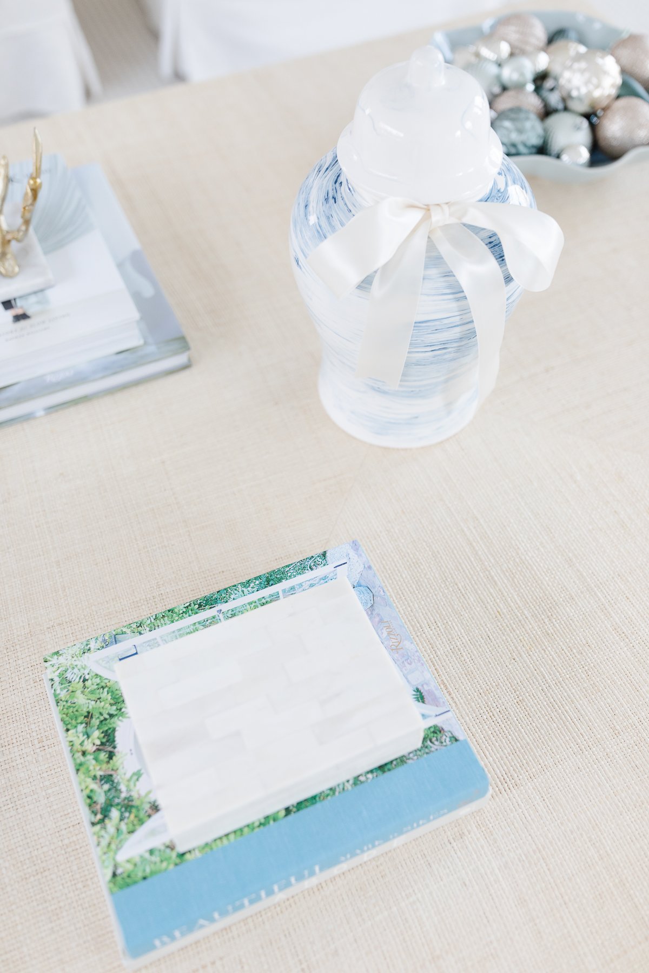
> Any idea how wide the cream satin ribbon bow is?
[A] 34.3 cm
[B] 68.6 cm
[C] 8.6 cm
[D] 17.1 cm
D
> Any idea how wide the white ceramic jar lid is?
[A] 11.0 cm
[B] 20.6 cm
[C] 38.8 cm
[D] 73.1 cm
A
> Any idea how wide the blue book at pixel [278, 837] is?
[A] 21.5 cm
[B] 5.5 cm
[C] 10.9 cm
A
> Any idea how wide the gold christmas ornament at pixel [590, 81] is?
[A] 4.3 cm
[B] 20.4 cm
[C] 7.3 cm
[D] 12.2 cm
C
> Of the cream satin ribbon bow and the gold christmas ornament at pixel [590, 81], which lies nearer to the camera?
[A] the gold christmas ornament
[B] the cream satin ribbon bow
B
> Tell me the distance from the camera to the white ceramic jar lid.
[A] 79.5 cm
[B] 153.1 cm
A
